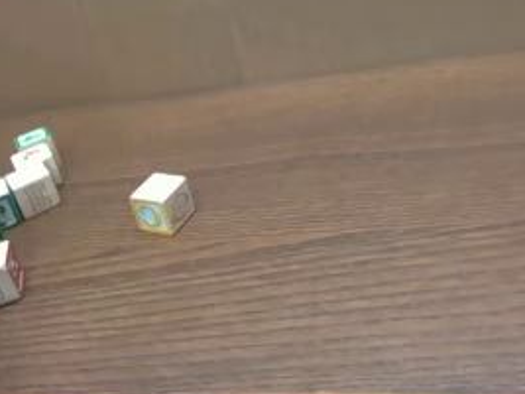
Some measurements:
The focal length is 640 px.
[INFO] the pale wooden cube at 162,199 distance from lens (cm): 43.3
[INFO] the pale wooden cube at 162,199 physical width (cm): 4.6
